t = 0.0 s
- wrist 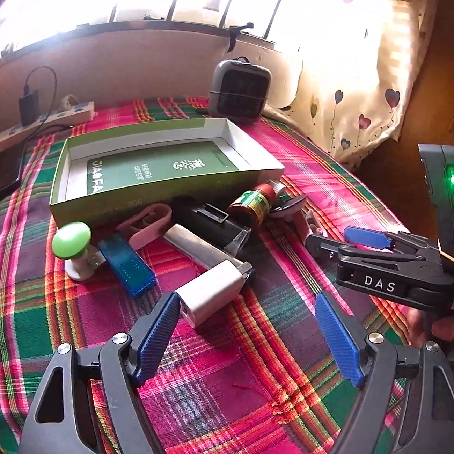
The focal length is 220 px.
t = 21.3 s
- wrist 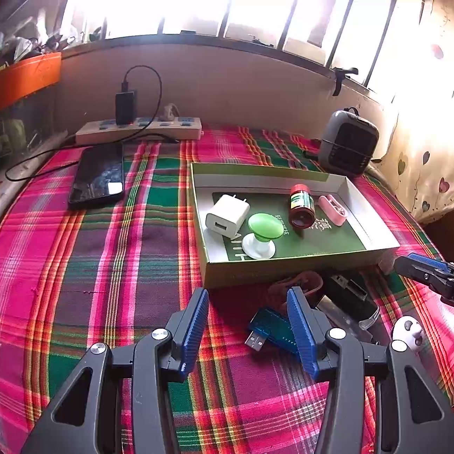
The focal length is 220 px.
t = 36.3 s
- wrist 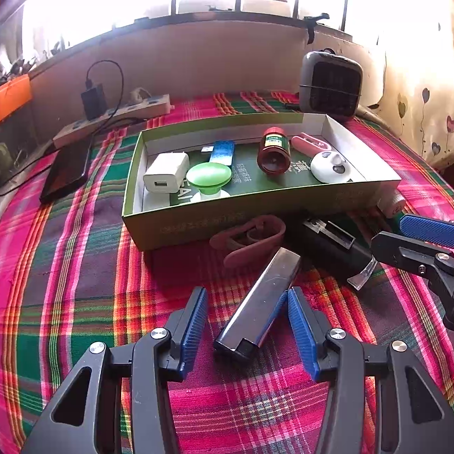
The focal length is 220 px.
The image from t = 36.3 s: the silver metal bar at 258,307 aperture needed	0.021 m
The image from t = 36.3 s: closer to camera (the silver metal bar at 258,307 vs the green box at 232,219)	The silver metal bar
